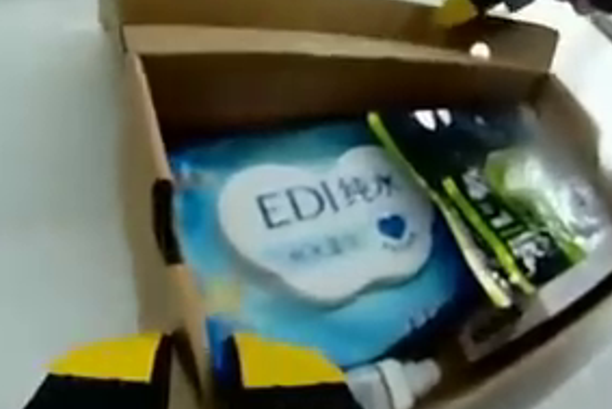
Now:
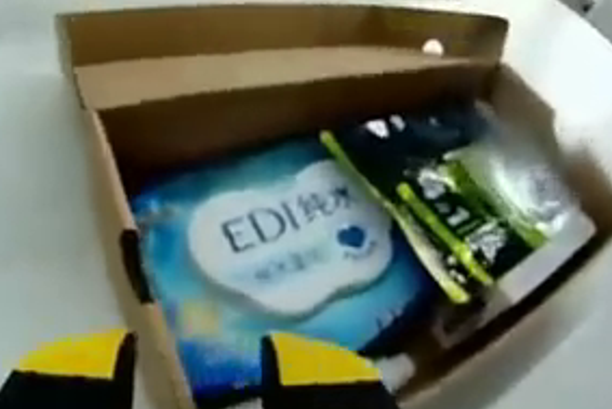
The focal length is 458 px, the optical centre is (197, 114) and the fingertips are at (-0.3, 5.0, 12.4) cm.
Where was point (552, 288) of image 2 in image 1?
[588, 306]
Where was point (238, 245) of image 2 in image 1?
[273, 221]
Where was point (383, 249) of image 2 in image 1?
[423, 243]
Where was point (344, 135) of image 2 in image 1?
[392, 121]
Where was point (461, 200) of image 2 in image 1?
[504, 203]
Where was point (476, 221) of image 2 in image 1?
[519, 227]
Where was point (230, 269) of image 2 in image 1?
[262, 246]
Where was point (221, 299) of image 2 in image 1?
[247, 277]
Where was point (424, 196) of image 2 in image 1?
[468, 194]
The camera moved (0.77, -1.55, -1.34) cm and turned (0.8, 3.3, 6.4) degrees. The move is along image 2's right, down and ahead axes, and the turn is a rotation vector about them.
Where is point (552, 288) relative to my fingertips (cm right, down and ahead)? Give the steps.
In image 1: (588, 306)
Lens distortion: too large to triangulate
Estimated depth ≈ 18.3 cm
Right of the camera ≈ 19.7 cm
Down from the camera ≈ 9.6 cm
Offset = (right, down, depth) - fingertips = (19.7, 9.6, 18.3) - (-0.3, 5.0, 12.4) = (20.0, 4.6, 5.9) cm
Would closing now pinch that exact spot? no
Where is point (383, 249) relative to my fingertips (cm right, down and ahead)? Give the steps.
In image 1: (423, 243)
Lens distortion: large, but it mostly cancels out here
Corrected for the turn = (423, 243) rotated by (-0.8, -3.3, -6.4) degrees = (405, 222)
Shift in y = 222 - 249 = -27 px
Pixels from centre = 222 - 114 = 108 px
Depth = (focal length * move down - pixels from centre * move ahead) / shift = (458 * (-1.55) - 108 * (-1.34)) / (-27) = (-709.9 - (-144.72)) / (-27) = -565.18 / (-27) = 20.9 cm
Right of the camera ≈ 9.4 cm
Down from the camera ≈ 6.8 cm
Offset = (right, down, depth) - fingertips = (9.4, 6.8, 20.9) - (-0.3, 5.0, 12.4) = (9.7, 1.8, 8.5) cm
Would closing now pinch that exact spot? no
